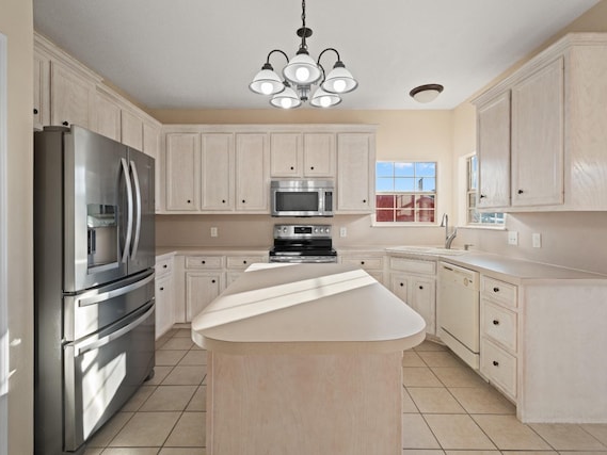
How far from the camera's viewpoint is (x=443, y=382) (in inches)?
108

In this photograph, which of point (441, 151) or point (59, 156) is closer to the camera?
point (59, 156)

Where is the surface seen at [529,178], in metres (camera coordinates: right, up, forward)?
(1.60, 0.35, 2.46)

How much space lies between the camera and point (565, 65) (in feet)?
7.00

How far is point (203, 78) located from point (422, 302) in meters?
3.17

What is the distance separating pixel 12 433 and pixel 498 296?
2.83 m

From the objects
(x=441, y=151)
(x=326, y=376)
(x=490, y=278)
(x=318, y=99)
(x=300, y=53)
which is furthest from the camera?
(x=441, y=151)

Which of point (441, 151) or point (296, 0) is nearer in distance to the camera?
point (296, 0)

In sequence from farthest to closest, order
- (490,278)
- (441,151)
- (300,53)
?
(441,151)
(490,278)
(300,53)

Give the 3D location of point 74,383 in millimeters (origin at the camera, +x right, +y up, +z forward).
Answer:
(-1190, -808, 1779)

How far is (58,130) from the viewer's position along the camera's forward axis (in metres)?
1.77

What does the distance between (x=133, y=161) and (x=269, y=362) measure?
1816 millimetres

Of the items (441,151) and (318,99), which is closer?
(318,99)

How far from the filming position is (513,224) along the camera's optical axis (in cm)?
312

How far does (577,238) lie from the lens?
2.40 meters

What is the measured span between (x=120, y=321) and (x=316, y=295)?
137 cm

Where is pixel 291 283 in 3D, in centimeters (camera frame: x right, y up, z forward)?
(-6, -31, 187)

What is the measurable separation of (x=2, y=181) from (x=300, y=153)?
3.01 metres

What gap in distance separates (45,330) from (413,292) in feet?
10.2

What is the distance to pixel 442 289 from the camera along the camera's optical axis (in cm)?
332

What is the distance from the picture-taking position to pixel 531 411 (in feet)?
7.09

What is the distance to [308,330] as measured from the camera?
3.73ft

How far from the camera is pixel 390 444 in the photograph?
1.21 meters
